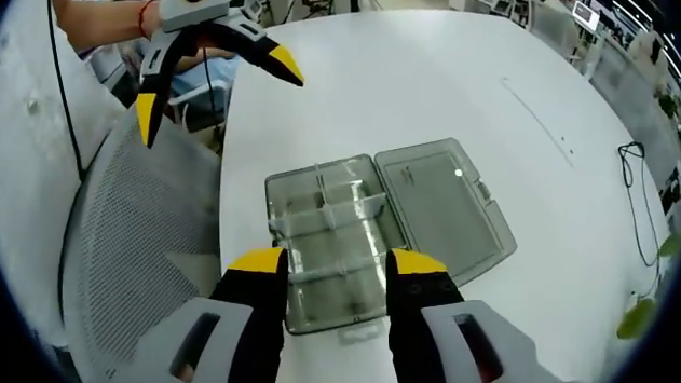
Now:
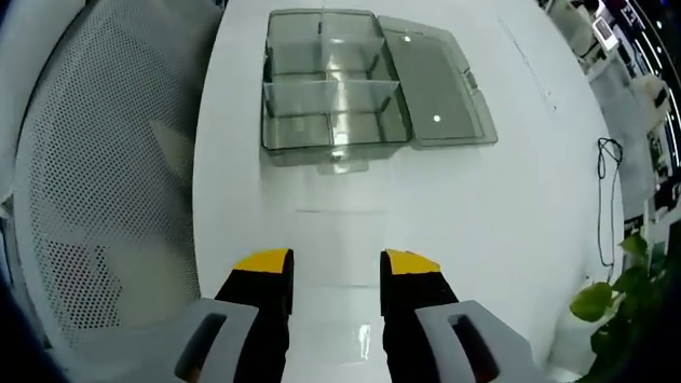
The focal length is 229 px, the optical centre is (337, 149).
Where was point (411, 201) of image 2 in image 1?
hidden
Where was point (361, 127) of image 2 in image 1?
[377, 280]
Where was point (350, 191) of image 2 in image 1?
[375, 339]
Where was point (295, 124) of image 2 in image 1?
[314, 289]
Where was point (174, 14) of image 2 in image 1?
[172, 176]
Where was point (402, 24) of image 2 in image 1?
[400, 154]
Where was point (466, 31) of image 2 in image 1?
[469, 114]
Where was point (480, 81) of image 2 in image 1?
[493, 174]
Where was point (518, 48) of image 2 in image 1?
[522, 101]
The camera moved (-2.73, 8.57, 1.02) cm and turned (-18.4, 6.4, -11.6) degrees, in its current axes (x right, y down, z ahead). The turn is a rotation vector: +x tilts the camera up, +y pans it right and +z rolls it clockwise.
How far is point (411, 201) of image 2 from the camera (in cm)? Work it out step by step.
Match in image 1: hidden, so can't triangulate
Estimated depth ≈ 20.4 cm
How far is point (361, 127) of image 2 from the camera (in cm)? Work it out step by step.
Match in image 1: (377, 280)
Lens distortion: too large to triangulate
Estimated depth ≈ 22.2 cm
